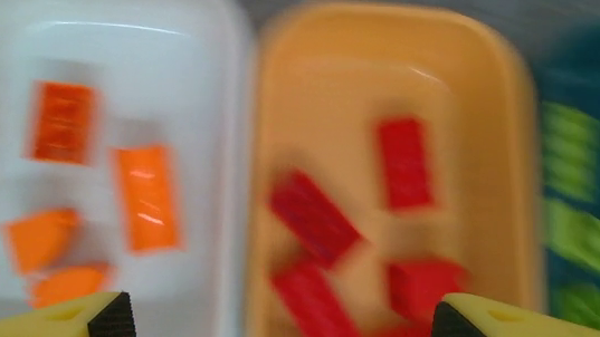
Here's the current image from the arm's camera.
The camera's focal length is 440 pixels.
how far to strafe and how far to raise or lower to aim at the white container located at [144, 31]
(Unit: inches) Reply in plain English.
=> 3.6 in to the left and 0.7 in up in the gripper frame.
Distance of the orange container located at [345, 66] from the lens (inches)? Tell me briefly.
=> Roughly 12.2 in.
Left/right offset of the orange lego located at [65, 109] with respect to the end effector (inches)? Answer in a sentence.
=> It's 5.1 in to the left.
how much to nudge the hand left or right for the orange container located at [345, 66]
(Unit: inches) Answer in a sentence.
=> My estimate is 1.7 in to the right.
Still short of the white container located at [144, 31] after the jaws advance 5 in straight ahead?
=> yes
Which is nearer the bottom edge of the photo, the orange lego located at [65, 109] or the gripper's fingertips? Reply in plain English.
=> The gripper's fingertips are nearer the bottom of the photo than the orange lego located at [65, 109].
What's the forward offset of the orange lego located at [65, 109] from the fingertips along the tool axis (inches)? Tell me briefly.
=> 6.8 in more.
